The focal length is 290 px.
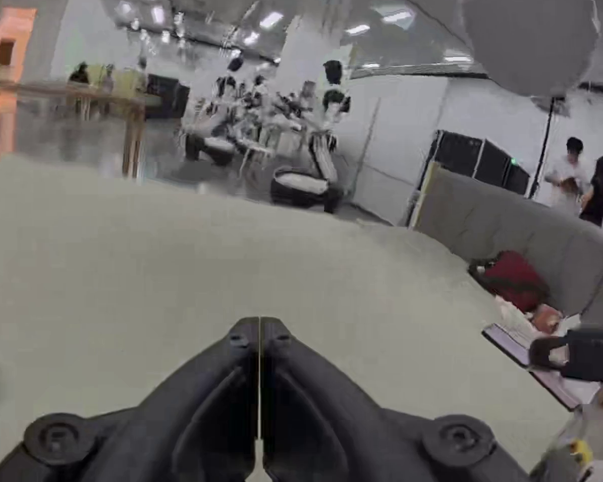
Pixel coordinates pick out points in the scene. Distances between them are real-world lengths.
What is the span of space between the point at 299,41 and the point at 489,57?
5.18 metres

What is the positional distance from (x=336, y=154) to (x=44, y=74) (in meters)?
6.37

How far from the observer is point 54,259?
0.39 meters

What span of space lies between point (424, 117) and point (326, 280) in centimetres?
275.9

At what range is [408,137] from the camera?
9.562ft

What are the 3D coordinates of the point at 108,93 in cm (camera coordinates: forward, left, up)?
(127.4, 113.5, 85.3)

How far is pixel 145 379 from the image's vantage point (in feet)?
0.95

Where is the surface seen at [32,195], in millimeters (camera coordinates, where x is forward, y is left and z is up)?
(534, 721, 93)

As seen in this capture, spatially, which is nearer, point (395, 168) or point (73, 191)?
point (73, 191)

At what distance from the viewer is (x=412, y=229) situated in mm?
1468

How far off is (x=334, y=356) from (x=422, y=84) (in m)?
3.20

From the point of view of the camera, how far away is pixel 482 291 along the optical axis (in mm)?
881

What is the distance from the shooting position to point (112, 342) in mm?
314

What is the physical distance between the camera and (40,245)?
40.0cm

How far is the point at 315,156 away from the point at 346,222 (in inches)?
64.77

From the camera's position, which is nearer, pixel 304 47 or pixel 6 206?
pixel 6 206

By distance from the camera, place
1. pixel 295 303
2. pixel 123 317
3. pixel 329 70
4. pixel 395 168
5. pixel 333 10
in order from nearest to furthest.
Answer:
pixel 123 317 → pixel 295 303 → pixel 329 70 → pixel 395 168 → pixel 333 10

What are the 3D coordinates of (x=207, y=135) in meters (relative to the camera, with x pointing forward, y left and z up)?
(3.533, 1.256, 1.417)

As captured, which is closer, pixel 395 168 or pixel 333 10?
pixel 395 168

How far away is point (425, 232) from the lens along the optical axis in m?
1.37

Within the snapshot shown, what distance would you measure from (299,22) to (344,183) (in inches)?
155.13

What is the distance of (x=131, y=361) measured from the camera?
30.5cm

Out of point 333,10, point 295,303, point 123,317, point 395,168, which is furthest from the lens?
point 333,10
